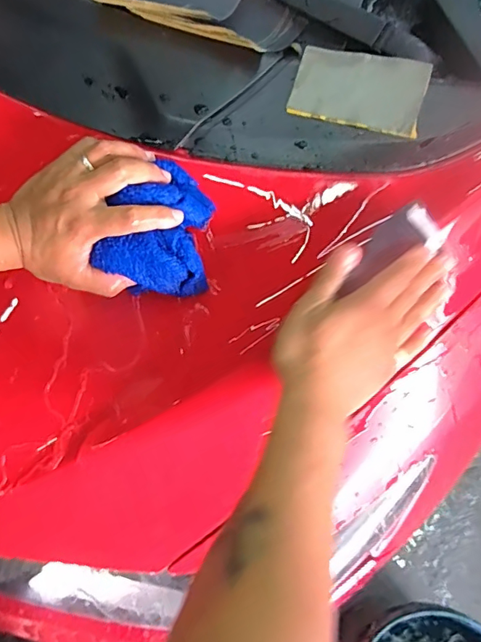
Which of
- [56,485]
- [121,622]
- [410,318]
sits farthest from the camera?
[121,622]

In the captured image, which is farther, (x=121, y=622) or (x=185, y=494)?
(x=121, y=622)

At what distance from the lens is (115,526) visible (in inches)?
18.71

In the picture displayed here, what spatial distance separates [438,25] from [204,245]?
0.326 m

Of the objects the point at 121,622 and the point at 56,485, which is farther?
the point at 121,622

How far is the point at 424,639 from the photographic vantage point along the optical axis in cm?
99.8

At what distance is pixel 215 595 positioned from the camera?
295 millimetres

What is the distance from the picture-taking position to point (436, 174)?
1.432 ft

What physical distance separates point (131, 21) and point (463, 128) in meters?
0.354

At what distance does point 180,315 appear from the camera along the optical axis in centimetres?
45.3

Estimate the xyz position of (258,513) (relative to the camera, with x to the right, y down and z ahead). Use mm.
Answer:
(9, 120, 316)

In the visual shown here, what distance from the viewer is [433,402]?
1.582ft

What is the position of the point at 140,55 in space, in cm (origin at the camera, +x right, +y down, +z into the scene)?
(-10.8, -28.3, 48.1)

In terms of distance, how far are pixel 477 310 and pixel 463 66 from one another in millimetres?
252

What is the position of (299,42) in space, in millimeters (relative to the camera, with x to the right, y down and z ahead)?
(60, -295, 492)

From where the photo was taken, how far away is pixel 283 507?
1.025ft

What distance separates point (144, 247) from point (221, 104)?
0.567 feet

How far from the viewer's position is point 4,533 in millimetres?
490

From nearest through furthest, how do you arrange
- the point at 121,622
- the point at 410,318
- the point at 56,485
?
the point at 410,318 < the point at 56,485 < the point at 121,622

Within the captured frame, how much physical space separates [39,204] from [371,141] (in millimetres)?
308

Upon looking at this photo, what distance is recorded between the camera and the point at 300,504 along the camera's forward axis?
12.32 inches

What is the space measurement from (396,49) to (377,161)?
0.120 metres

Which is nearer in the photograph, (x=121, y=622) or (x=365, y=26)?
(x=365, y=26)
